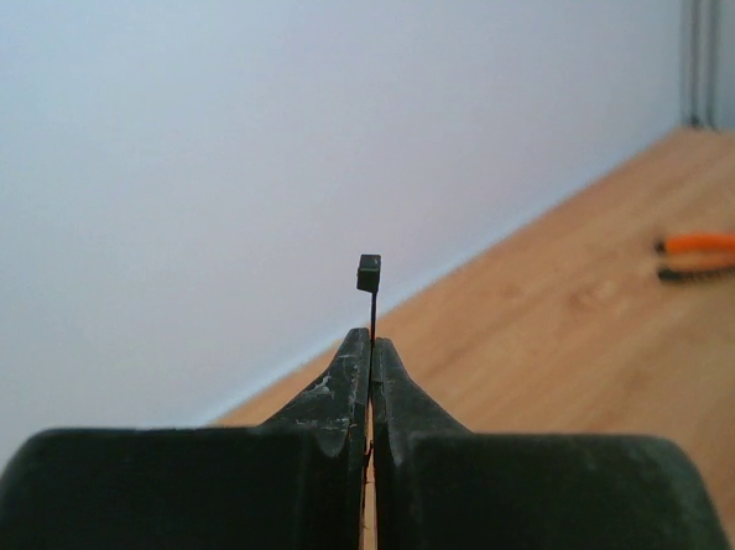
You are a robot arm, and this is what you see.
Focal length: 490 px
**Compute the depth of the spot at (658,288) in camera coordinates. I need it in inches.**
I'd say 17.4 in.

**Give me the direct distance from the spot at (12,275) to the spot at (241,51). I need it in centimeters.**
Looks like 26.6 cm.

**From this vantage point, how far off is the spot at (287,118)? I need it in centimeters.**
Looks like 45.1 cm.

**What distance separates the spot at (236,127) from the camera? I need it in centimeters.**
It's about 43.3 cm away.

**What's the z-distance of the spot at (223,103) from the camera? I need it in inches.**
Looks like 16.6 in.

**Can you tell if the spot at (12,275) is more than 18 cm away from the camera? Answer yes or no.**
yes

